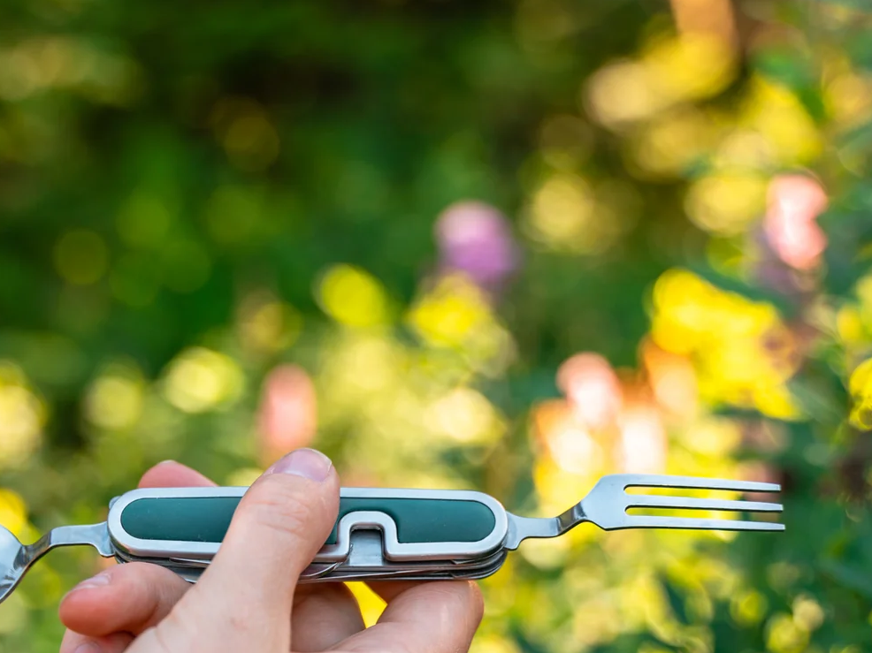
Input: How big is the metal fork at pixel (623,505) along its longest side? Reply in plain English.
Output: About 7.0 centimetres.
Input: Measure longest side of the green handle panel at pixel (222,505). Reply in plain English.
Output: close to 9.5 centimetres
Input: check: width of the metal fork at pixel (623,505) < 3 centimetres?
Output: yes
